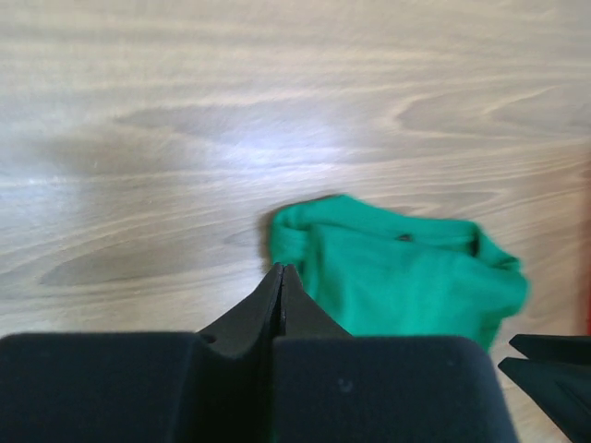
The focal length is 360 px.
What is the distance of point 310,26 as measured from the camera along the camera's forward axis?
0.229 m

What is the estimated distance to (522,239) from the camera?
0.370 metres

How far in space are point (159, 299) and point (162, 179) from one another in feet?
0.225

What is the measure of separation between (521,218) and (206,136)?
0.323 m

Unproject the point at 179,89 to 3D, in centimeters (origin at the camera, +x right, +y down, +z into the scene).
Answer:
(-6.5, -7.5, 19.8)

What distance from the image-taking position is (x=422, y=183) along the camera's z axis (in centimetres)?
29.3

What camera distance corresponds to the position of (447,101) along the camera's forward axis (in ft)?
0.966

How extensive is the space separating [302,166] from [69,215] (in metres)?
0.136

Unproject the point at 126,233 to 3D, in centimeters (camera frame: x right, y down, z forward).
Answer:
(-9.2, 0.4, 19.5)

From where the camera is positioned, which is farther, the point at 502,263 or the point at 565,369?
the point at 502,263

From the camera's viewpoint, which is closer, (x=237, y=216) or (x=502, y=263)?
(x=237, y=216)

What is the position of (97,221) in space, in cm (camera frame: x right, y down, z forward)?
(-10.5, -0.2, 18.7)

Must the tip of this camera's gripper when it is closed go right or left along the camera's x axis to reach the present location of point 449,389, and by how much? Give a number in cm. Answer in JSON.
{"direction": "right", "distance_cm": 1.9}

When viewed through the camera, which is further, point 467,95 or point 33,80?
point 467,95

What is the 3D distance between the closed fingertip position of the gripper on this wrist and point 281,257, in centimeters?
8.6

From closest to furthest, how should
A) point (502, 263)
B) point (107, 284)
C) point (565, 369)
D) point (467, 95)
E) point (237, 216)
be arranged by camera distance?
point (107, 284)
point (237, 216)
point (565, 369)
point (467, 95)
point (502, 263)

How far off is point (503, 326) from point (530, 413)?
14.2 centimetres

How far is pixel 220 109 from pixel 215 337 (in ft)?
0.541

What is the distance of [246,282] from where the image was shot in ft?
0.758

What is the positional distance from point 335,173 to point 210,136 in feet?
0.295

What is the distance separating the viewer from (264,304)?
0.323 ft

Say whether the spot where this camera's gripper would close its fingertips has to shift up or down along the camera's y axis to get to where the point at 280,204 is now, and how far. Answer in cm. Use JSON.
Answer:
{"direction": "up", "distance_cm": 3.3}

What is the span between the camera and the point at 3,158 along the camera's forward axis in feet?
0.543

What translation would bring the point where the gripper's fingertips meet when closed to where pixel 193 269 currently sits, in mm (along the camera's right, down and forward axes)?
(-56, 7, 65)

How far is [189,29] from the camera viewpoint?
0.196 m

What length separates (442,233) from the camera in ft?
0.999

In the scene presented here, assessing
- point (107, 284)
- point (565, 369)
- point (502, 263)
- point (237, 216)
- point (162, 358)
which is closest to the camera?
point (162, 358)
